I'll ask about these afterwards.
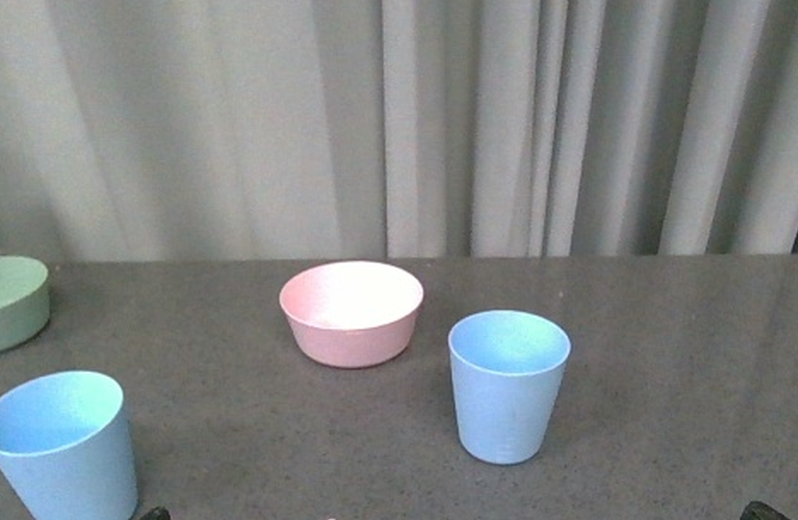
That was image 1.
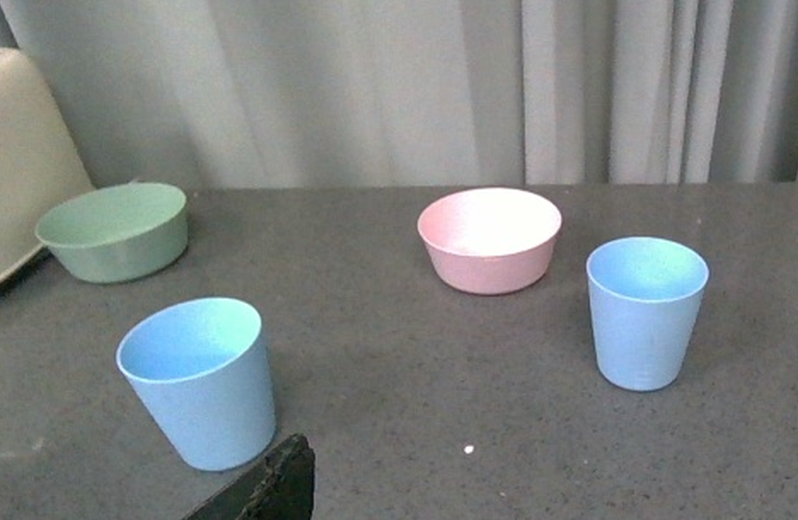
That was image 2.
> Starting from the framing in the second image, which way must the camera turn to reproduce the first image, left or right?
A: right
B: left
A
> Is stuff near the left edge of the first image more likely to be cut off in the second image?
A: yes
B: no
B
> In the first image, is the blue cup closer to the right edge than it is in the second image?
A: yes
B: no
B
